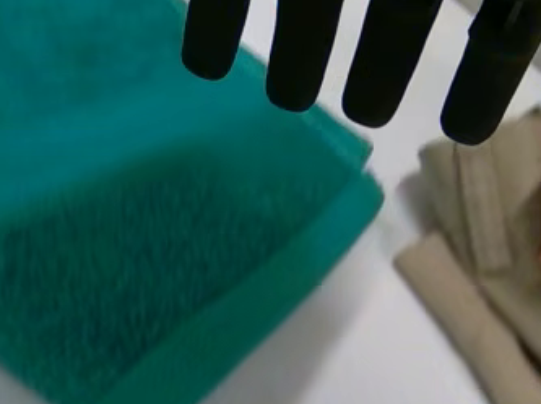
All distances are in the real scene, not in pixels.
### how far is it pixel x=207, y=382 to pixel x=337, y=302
From pixel x=207, y=382 to pixel x=337, y=302 it is 6.9 cm.

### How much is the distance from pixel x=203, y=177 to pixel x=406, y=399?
Measured in 3D, the distance from pixel x=203, y=177 to pixel x=406, y=399 is 10.5 cm.

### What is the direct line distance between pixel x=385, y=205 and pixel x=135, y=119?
Taking depth into account, pixel x=385, y=205 and pixel x=135, y=119 are 12.0 cm apart.

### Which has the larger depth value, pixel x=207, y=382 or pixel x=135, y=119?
Given pixel x=207, y=382 and pixel x=135, y=119, the farther one from the lens is pixel x=135, y=119.

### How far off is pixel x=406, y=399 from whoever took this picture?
The distance from the camera to pixel x=406, y=399 is 21.8 cm.

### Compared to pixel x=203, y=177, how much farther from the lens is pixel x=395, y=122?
The depth of pixel x=395, y=122 exceeds that of pixel x=203, y=177 by 12.2 cm.

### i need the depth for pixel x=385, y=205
Pixel x=385, y=205 has a depth from the camera of 29.3 cm.

